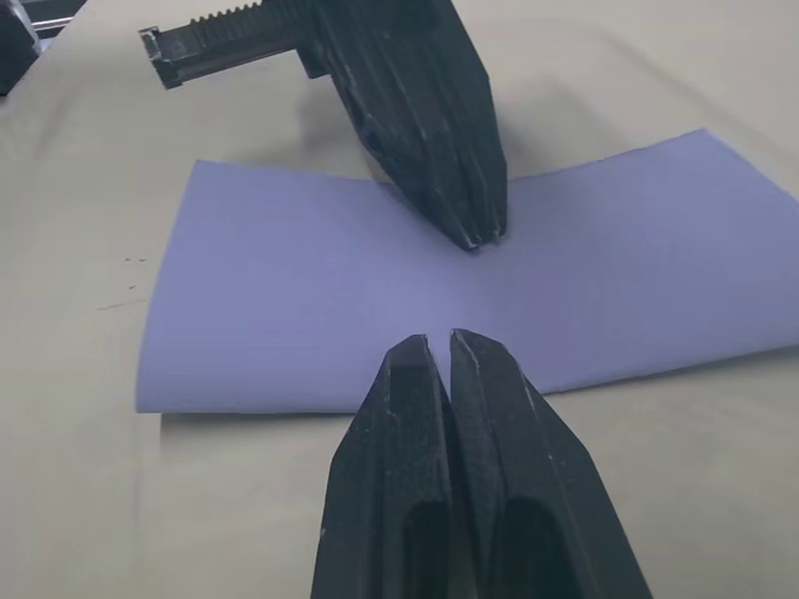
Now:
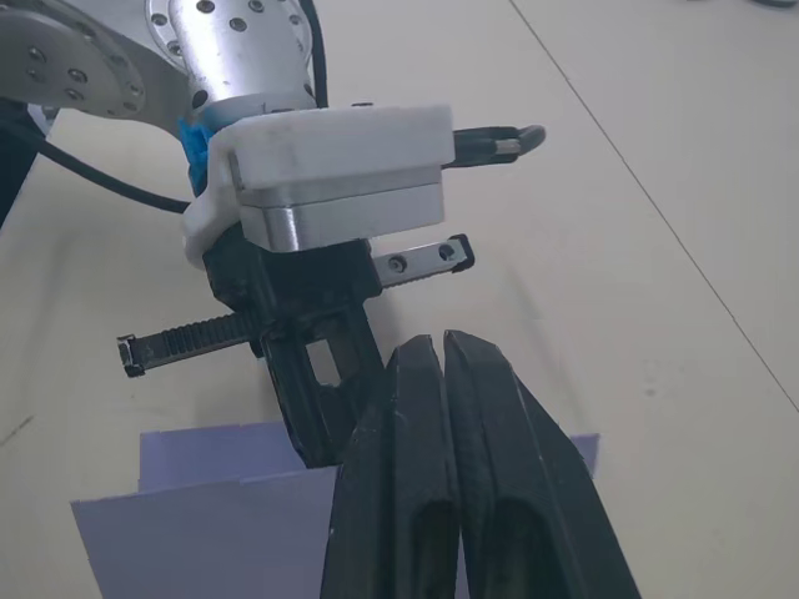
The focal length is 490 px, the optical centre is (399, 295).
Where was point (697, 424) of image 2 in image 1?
out of view
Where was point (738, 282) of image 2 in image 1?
out of view
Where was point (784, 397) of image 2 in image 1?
out of view
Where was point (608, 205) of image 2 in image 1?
out of view
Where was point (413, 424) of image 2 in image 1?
on the gripper
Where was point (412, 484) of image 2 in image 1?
on the gripper
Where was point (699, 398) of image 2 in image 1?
out of view
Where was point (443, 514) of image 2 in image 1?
on the gripper
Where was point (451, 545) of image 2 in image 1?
on the gripper
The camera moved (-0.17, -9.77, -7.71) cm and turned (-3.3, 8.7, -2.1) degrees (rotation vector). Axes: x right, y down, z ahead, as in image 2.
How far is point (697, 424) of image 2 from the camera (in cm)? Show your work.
In image 1: out of view, so can't triangulate
Estimated depth: about 25.3 cm
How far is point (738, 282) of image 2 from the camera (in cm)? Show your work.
In image 1: out of view, so can't triangulate
Estimated depth: about 30.9 cm
